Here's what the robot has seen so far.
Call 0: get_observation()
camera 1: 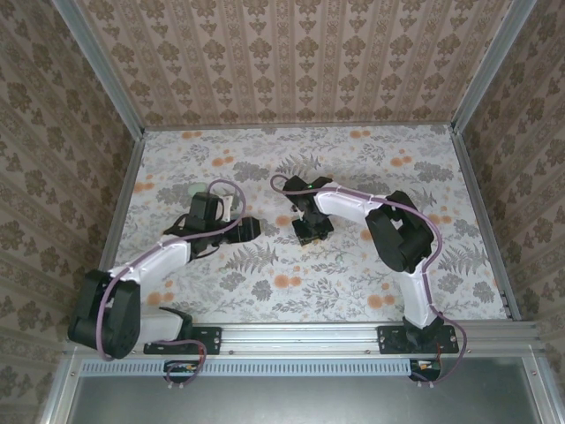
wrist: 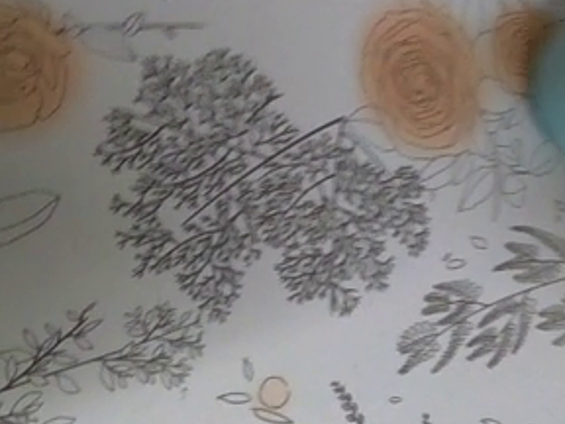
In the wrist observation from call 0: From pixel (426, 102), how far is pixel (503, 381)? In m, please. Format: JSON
{"answer_m": 0.08}
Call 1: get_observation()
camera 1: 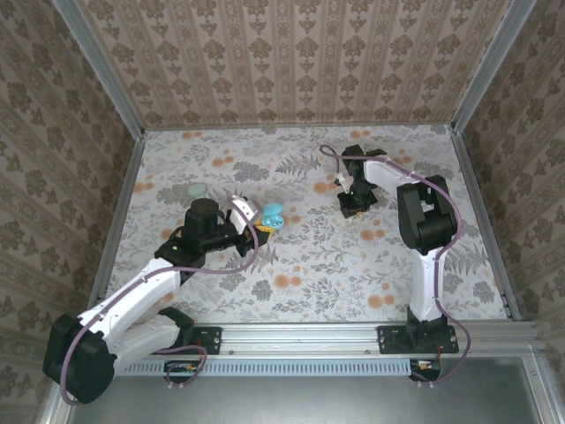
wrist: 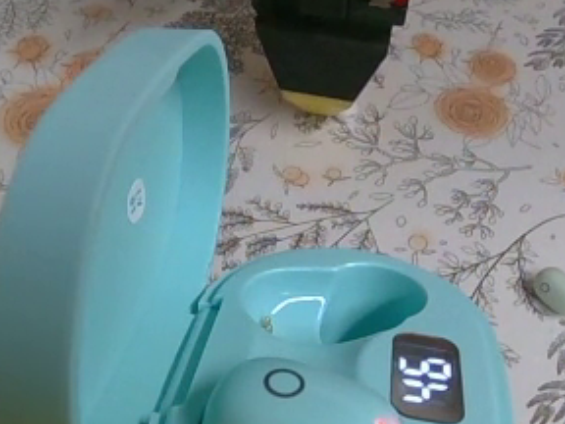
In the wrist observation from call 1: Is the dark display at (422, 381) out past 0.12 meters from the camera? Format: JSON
{"answer": false}
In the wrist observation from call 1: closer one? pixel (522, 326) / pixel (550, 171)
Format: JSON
{"answer": "pixel (522, 326)"}
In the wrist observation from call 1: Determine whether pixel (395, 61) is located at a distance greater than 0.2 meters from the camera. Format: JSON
{"answer": true}
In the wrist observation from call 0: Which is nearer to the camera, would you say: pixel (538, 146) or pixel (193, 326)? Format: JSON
{"answer": "pixel (193, 326)"}
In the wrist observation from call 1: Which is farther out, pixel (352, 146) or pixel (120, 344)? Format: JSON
{"answer": "pixel (352, 146)"}
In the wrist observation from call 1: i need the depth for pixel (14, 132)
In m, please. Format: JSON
{"answer_m": 0.38}
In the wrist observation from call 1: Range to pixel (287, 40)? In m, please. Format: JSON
{"answer_m": 0.33}
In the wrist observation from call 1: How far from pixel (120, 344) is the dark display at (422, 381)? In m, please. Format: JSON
{"answer_m": 0.03}
